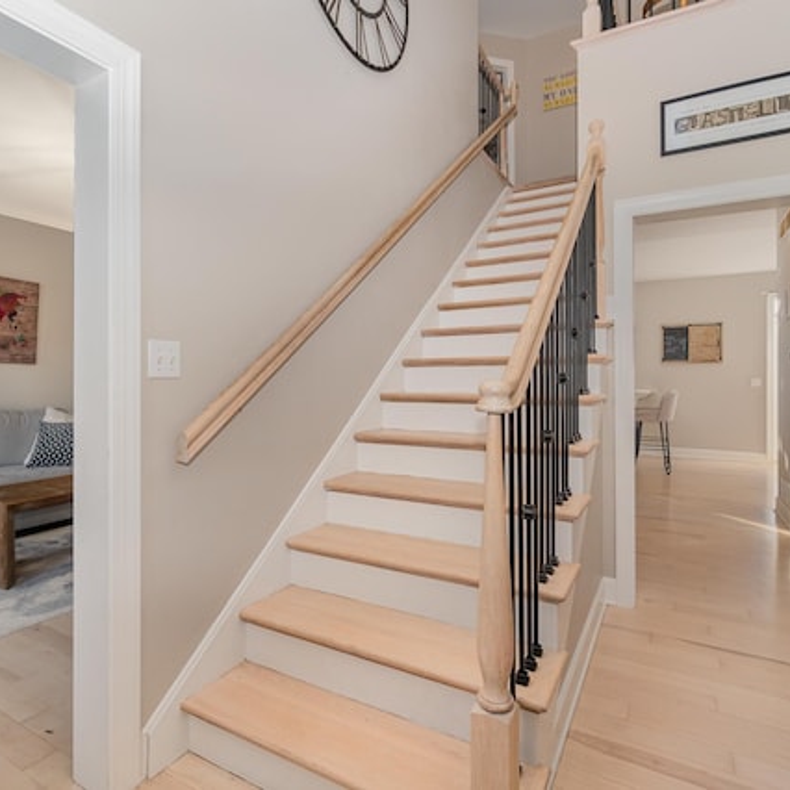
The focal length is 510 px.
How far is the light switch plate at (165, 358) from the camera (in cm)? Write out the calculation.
Opposite edges: (163, 339), (163, 379)
Real span ~ 11.8 cm
Apparent span = 379 - 339 = 40 px
Distance from the camera = focal length * real span / apparent span = 510 * 11.8 / 40 = 150.4 cm
